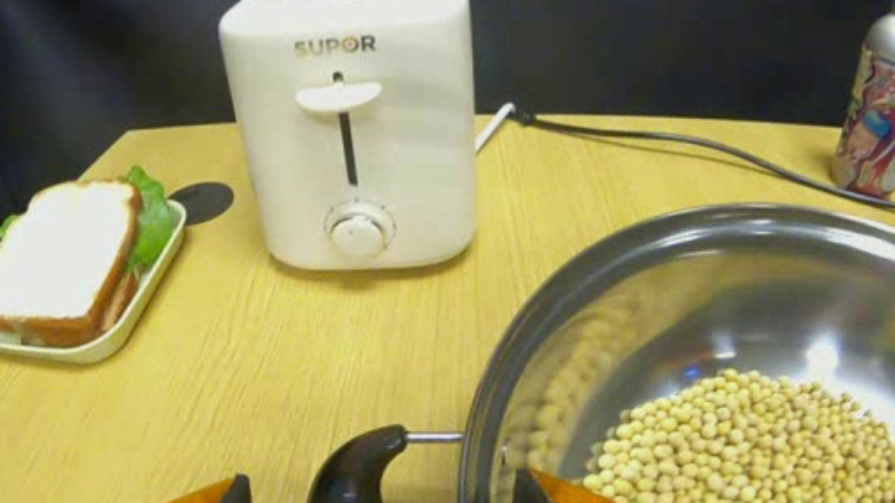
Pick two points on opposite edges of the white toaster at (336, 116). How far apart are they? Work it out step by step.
True size ≈ 10.6 cm
Edges: (239, 126), (473, 104)
Size in the image = √((473 − 239)² + (126 − 104)²) = 235 px
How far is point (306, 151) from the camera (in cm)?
25.1
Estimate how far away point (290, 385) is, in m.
0.241
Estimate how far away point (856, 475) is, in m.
0.159
